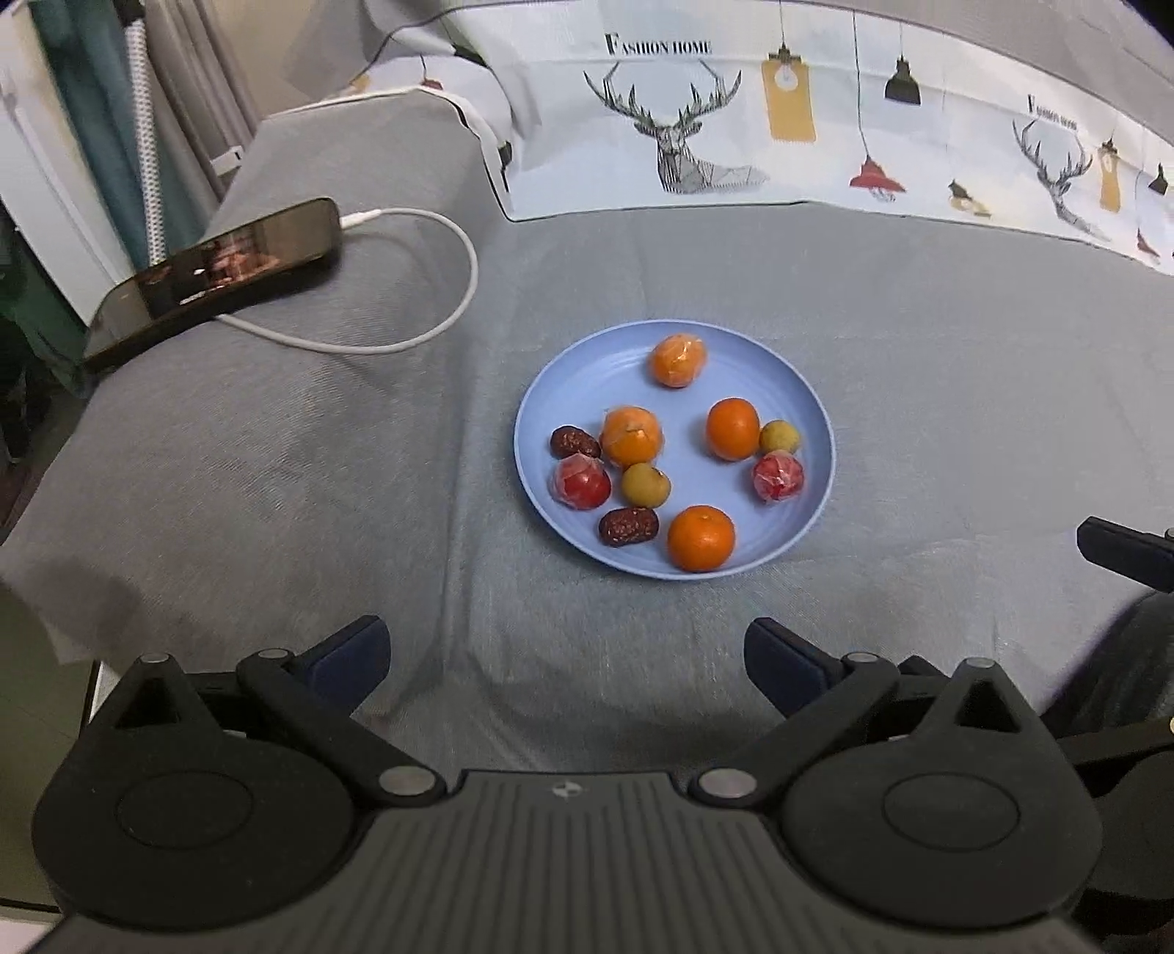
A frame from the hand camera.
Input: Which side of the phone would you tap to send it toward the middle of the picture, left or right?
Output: left
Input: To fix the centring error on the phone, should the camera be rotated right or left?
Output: left
